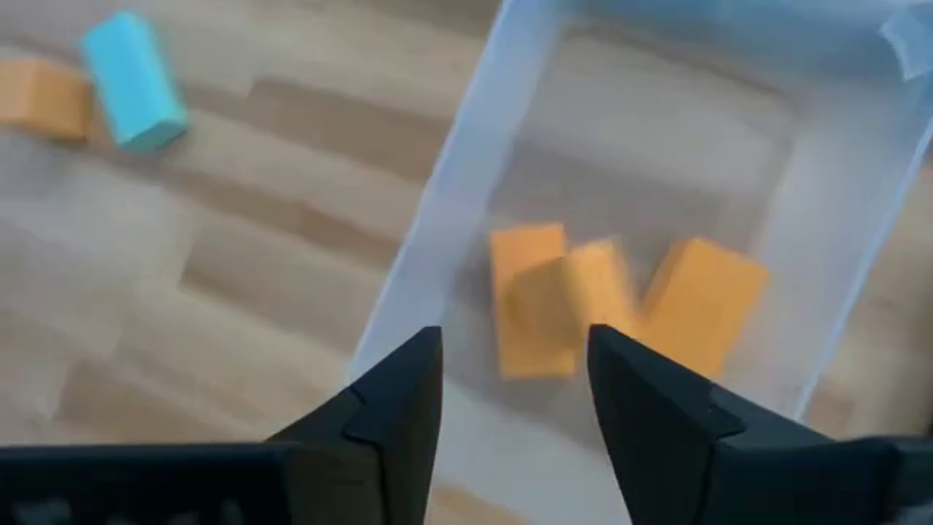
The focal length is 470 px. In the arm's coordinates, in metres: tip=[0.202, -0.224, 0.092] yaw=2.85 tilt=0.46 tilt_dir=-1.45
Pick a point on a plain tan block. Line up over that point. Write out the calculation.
Plain tan block: at (535, 356)
Spot straight below the gripper: (541, 322)
Error right in the image ≈ -0.002 m
Error up in the image ≈ -0.014 m
Image right, in the arm's axes = (cos(yaw), sin(yaw)) = (cos(2.85), sin(2.85)) = (-0.958, 0.287)
Image up, in the arm's axes = (-sin(yaw), cos(yaw)) = (-0.287, -0.958)
Move = error right × image right + error up × image up = -0.002 × (-0.958, 0.287) + (-0.014) × (-0.287, -0.958) = (0.006, 0.013) m
Target = tip + move = (0.202, -0.224) + (0.006, 0.013) = (0.208, -0.211) m
Distance to move = √(0.006² + 0.013²) = 0.014 m
Lined up already (within 0.02 m)? 0.014 < 0.02, so yes
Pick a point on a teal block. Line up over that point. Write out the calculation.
Teal block: at (131, 72)
Spot straight below the gripper: (541, 322)
Error right in the image ≈ -0.199 m
Error up in the image ≈ 0.119 m
Image right, in the arm's axes = (cos(yaw), sin(yaw)) = (cos(2.85), sin(2.85)) = (-0.958, 0.287)
Image up, in the arm's axes = (-sin(yaw), cos(yaw)) = (-0.287, -0.958)
Move = error right × image right + error up × image up = -0.199 × (-0.958, 0.287) + 0.119 × (-0.287, -0.958) = (0.156, -0.171) m
Target = tip + move = (0.202, -0.224) + (0.156, -0.171) = (0.358, -0.395) m
Distance to move = √(0.156² + (-0.171)²) = 0.231 m
Lined up already (within 0.02 m)? 0.231 ≥ 0.02, so no
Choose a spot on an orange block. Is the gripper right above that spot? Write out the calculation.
Orange block: at (47, 94)
Spot straight below the gripper: (541, 322)
Error right in the image ≈ -0.239 m
Error up in the image ≈ 0.108 m
Image right, in the arm's axes = (cos(yaw), sin(yaw)) = (cos(2.85), sin(2.85)) = (-0.958, 0.287)
Image up, in the arm's axes = (-sin(yaw), cos(yaw)) = (-0.287, -0.958)
Move = error right × image right + error up × image up = -0.239 × (-0.958, 0.287) + 0.108 × (-0.287, -0.958) = (0.198, -0.172) m
Target = tip + move = (0.202, -0.224) + (0.198, -0.172) = (0.400, -0.396) m
Distance to move = √(0.198² + (-0.172)²) = 0.262 m
Lined up (within 0.02 m)? 0.262 ≥ 0.02, so no
